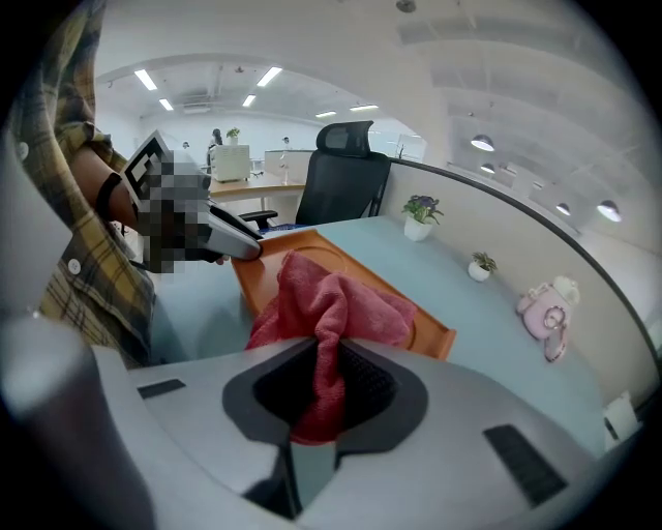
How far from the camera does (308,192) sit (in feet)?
2.85

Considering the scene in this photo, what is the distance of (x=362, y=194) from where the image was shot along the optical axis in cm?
62.5

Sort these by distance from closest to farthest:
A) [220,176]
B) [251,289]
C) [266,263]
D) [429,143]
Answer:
[251,289] → [266,263] → [220,176] → [429,143]

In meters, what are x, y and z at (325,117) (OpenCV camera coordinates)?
(-0.221, -4.896, 4.210)

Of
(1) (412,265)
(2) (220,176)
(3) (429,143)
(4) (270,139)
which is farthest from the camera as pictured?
(4) (270,139)

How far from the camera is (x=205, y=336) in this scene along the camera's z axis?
0.17 meters

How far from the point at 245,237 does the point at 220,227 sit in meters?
0.03

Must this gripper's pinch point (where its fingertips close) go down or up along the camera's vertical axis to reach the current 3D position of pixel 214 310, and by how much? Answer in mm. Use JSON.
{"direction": "down", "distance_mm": 23}

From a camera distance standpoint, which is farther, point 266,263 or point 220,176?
point 220,176

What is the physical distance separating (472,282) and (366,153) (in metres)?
0.61

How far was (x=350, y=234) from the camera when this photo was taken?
45.7 cm

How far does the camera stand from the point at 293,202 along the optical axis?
51.19 inches

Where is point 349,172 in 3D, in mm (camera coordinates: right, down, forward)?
(81, -410, 664)

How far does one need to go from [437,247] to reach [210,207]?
1.985 ft

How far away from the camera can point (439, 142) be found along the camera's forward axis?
345.2 cm

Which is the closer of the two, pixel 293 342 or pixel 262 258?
pixel 293 342

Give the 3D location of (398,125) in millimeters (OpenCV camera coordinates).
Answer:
(1998, -4023, 3563)

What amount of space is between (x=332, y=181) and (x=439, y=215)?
20.43 inches

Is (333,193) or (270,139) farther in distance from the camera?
(270,139)

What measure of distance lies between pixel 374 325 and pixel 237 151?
52.03 inches

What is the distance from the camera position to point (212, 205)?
0.18 m

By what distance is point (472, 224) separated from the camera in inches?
16.65

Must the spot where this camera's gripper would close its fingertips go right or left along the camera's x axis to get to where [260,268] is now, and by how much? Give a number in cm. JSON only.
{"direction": "left", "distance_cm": 7.9}

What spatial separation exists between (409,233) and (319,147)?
673mm

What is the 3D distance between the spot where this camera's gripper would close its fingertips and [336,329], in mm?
12

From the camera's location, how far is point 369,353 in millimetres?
79

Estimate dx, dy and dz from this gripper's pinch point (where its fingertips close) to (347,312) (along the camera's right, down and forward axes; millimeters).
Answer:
(18, -15, 5)
